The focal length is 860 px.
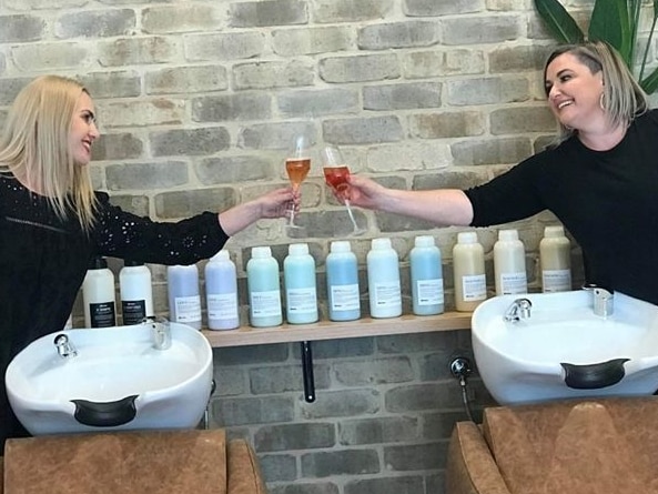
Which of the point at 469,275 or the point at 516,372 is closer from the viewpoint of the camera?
the point at 516,372

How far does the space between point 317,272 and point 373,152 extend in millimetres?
342

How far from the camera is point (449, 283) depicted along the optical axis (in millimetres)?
2267

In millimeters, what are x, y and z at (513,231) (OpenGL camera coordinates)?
(465, 39, -2184)

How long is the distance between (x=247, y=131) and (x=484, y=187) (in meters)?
0.61

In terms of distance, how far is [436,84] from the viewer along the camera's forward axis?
2.23 meters

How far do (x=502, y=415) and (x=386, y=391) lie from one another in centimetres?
62

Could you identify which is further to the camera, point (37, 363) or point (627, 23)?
point (627, 23)

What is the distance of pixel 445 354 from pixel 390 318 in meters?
0.26

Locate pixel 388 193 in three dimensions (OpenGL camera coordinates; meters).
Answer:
(0.14, 0.13, -2.05)

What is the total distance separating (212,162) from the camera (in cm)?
221

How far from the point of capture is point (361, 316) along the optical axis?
2184 millimetres

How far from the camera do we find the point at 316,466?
228 cm

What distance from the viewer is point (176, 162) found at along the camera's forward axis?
220cm

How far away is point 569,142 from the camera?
2032mm

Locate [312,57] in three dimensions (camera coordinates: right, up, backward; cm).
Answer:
(-4, 48, -220)

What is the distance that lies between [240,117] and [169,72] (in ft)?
0.69

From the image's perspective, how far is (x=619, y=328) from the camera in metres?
1.93

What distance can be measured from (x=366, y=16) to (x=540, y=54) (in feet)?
1.52

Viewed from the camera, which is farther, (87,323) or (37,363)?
(87,323)

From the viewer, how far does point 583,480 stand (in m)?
1.62
